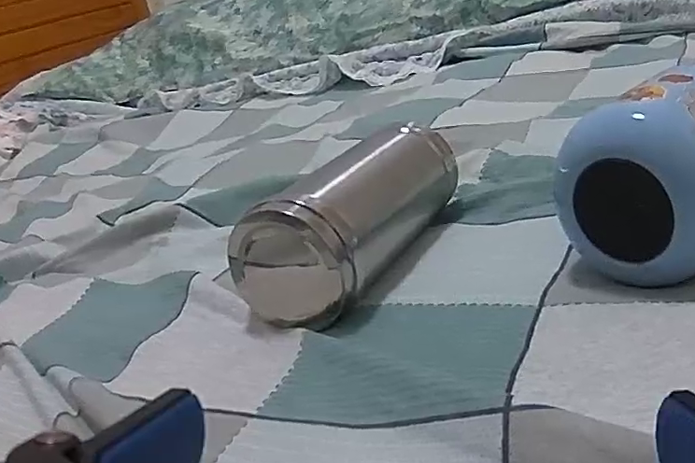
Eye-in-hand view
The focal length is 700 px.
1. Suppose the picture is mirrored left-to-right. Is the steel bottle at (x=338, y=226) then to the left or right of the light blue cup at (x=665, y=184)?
right
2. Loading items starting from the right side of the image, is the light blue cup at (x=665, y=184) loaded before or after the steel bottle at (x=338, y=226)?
before
